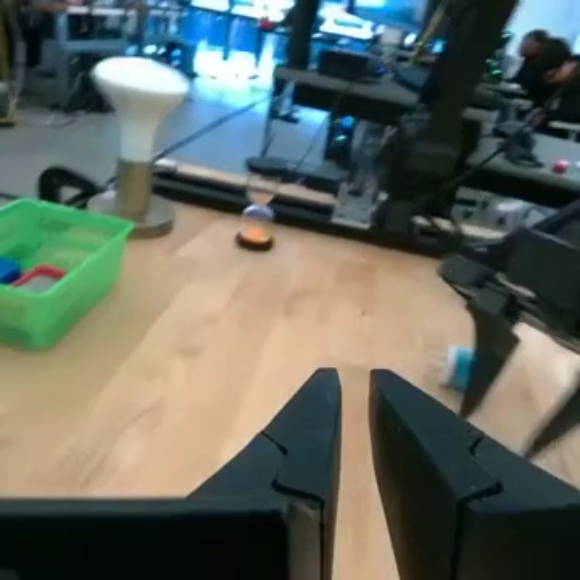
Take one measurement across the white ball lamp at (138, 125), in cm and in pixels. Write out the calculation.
Actual span ≈ 17.9 cm
Opposite edges: (136, 236), (140, 58)
Span in pixels = √((140 − 136)² + (236 − 58)²) = 178 px
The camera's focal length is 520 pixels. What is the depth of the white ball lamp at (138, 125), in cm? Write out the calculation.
Depth = focal length × actual span / span in pixels = 520 × 17.9 / 178 = 52.3 cm
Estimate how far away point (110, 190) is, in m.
0.61
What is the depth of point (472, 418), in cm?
39.6
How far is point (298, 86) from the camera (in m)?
1.06
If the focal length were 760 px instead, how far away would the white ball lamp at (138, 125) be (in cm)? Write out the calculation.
Depth = focal length × actual span / span in pixels = 760 × 17.9 / 178 = 76.4 cm
